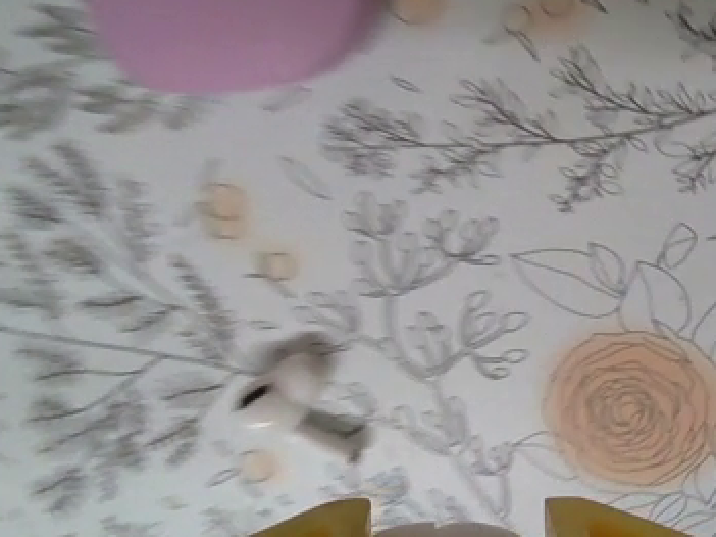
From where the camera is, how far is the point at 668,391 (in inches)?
6.89

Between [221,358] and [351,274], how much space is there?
0.140 ft

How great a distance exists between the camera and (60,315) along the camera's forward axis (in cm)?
22.0

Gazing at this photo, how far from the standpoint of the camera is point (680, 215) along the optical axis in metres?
0.17

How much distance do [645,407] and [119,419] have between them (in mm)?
137

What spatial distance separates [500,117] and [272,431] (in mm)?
99

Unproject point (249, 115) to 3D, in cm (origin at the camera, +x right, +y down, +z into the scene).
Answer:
(-2.5, -3.6, 18.9)

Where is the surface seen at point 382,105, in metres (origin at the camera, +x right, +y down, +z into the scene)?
(0.006, -0.037, 0.179)

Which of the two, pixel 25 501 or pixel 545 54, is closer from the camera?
pixel 545 54

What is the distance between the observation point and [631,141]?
0.538 ft

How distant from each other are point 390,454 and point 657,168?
9.5 cm

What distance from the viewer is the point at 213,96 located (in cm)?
19.1

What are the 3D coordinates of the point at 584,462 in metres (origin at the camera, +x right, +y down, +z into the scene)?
(0.054, 0.046, 0.185)

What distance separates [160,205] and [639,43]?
119mm

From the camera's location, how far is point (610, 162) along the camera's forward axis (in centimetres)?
16.6

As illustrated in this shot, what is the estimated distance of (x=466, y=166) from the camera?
17.6 cm

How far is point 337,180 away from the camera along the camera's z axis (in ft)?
0.61

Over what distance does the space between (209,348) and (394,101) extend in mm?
79

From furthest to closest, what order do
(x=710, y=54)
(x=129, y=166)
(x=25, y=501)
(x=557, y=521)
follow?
(x=25, y=501) > (x=129, y=166) > (x=710, y=54) > (x=557, y=521)

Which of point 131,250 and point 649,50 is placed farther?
point 131,250

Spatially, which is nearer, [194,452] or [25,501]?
[194,452]

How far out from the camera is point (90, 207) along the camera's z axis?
0.684 ft

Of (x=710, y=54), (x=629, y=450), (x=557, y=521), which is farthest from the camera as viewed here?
(x=629, y=450)
